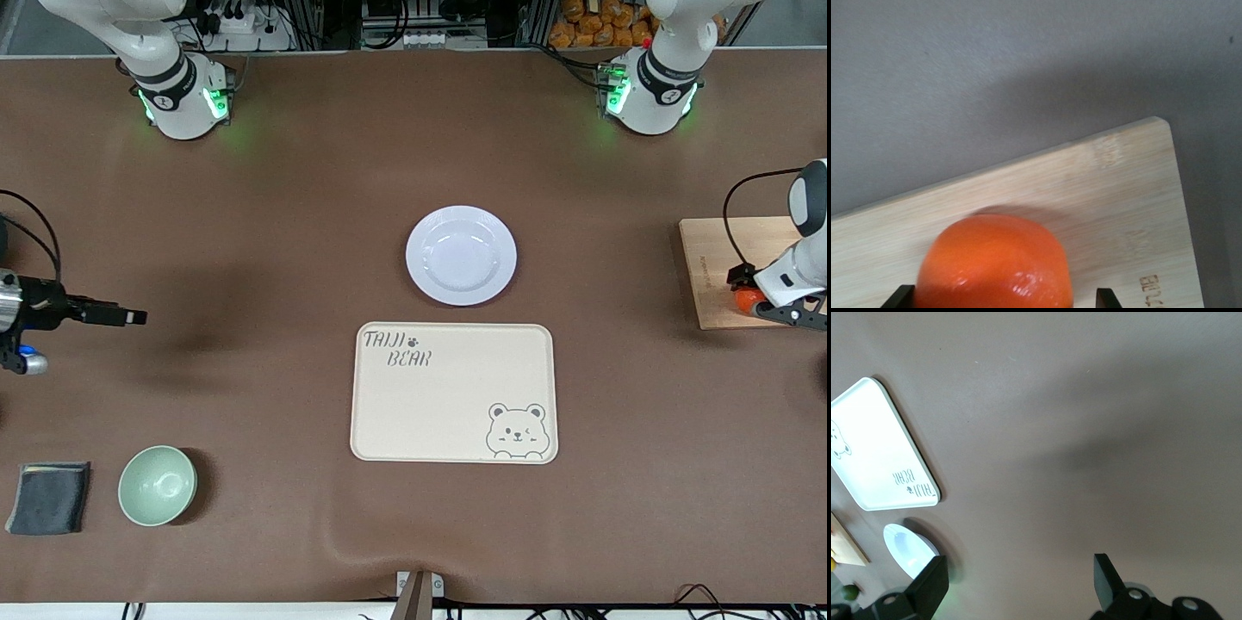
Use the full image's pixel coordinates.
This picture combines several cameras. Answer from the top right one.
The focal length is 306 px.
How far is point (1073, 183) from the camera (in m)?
0.160
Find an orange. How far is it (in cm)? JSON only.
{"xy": [995, 293], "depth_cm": 12.3}
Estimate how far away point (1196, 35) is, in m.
0.146
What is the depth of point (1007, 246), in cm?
13.1
